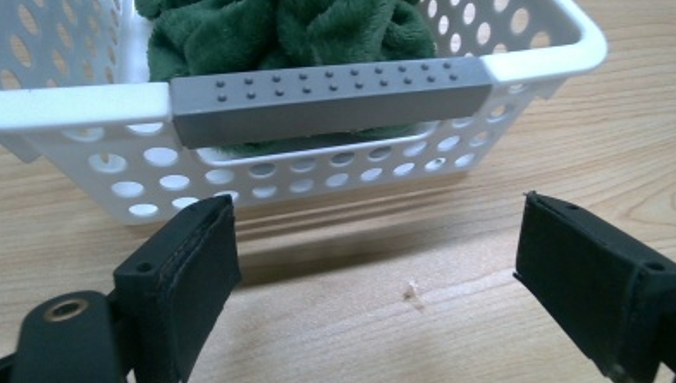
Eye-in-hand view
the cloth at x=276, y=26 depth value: 14.1 cm
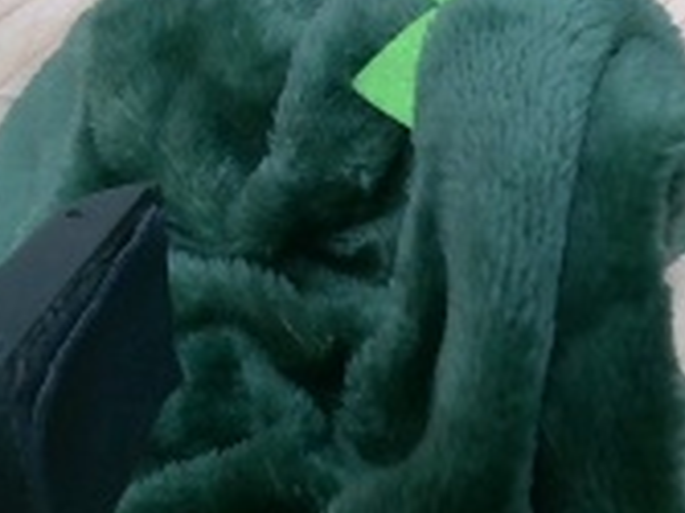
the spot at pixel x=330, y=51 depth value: 11.9 cm
